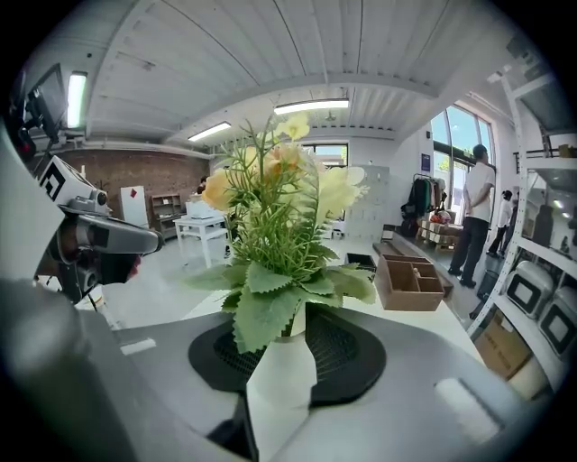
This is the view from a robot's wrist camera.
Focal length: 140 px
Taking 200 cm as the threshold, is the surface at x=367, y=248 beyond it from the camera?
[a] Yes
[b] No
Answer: a
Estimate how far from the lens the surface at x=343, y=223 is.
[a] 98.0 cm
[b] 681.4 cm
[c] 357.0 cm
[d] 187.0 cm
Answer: c
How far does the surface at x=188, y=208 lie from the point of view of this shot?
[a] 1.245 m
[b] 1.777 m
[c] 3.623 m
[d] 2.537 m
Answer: b
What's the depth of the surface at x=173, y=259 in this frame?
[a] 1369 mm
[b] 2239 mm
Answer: b
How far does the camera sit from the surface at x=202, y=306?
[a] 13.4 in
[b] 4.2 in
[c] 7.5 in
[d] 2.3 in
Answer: a
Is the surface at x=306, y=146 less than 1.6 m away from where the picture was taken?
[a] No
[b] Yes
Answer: a
